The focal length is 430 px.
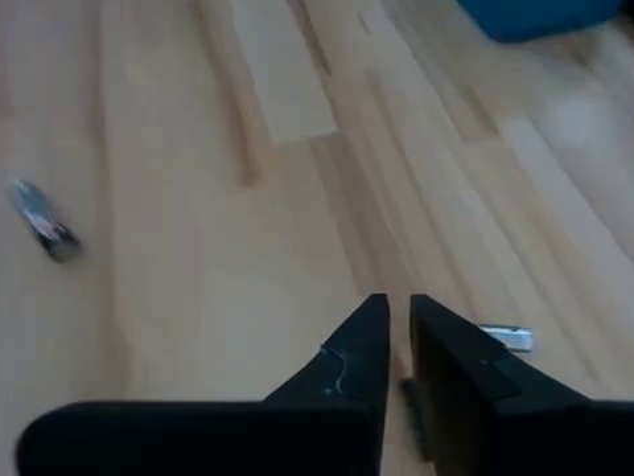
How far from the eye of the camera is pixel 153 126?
269mm

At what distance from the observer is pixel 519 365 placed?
65 mm

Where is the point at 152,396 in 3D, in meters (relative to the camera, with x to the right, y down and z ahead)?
(-0.070, 0.068, 0.189)

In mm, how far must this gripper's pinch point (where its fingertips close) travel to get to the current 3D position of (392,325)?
94

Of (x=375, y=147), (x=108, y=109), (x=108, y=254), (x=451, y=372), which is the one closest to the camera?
(x=451, y=372)

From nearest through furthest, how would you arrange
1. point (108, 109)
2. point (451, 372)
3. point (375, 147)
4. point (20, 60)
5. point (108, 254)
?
point (451, 372) → point (108, 254) → point (375, 147) → point (108, 109) → point (20, 60)

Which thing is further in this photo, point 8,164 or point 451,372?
point 8,164

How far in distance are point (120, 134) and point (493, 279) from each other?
229 millimetres

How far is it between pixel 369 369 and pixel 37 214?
219mm

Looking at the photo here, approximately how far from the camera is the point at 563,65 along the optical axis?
282 mm

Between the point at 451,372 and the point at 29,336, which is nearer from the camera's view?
the point at 451,372

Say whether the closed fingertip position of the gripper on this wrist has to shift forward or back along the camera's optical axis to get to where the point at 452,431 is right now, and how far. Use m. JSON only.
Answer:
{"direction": "back", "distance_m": 0.034}

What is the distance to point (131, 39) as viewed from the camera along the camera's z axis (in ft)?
1.023

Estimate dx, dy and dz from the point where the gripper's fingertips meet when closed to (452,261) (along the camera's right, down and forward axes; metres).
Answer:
(0.049, -0.007, 0.105)

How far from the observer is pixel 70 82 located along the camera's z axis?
0.291m

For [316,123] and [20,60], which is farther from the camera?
[20,60]

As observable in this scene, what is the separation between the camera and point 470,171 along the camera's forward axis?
0.241 meters

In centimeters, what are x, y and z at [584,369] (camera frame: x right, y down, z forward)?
(12.1, 6.0, 18.2)

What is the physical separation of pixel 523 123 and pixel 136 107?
0.796 ft

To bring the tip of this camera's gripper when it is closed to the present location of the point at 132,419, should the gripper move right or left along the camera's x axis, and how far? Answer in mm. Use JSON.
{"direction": "left", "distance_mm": 36}

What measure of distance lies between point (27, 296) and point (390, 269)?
175 mm

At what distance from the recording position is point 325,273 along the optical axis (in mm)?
213

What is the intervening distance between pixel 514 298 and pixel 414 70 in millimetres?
168

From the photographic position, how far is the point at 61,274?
22.1cm

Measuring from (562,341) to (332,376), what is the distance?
169 mm

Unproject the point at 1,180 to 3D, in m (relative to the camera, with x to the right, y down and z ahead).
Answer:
(-0.174, -0.032, 0.253)

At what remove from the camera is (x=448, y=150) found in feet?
0.818
